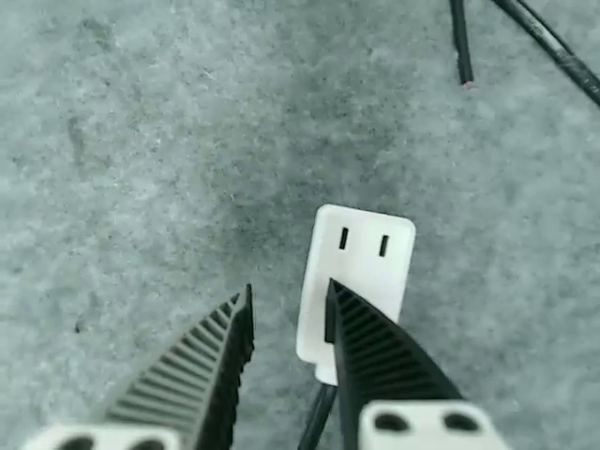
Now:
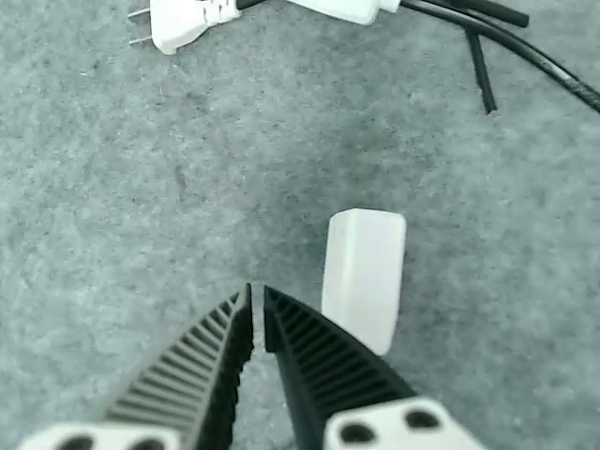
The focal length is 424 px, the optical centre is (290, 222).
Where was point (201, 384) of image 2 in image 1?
on the gripper
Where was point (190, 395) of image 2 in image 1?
on the gripper
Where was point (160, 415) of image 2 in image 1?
on the gripper
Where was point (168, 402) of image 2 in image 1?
on the gripper
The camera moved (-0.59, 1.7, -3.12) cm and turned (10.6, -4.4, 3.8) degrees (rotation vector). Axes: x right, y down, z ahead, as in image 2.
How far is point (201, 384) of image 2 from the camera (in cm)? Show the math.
In image 1: it moves with the camera, so can't triangulate
Depth by eye: about 8.7 cm
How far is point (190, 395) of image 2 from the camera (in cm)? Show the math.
In image 1: it moves with the camera, so can't triangulate
Depth by eye: about 8.4 cm
